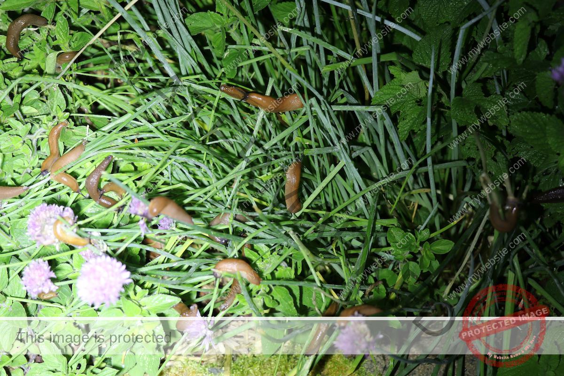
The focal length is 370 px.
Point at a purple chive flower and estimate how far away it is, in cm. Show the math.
Position in the image: (102, 280)
Endpoints: (79, 297), (124, 265)
Size in pixels = sqrt((124 - 79)^2 + (297 - 265)^2) = 55 px
Physical size: about 3.1 cm
Depth = focal length * physical size / size in pixels = 370 * 3.1 / 55 = 20.9 cm
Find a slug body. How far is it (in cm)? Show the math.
Position in the image: (264, 99)
Endpoints: (219, 90), (302, 107)
Size in pixels = sqrt((302 - 219)^2 + (107 - 90)^2) = 85 px
Physical size: about 6.1 cm
Depth = focal length * physical size / size in pixels = 370 * 6.1 / 85 = 26.6 cm
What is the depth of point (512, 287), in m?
0.275
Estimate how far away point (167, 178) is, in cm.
27.8
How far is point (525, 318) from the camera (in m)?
0.269
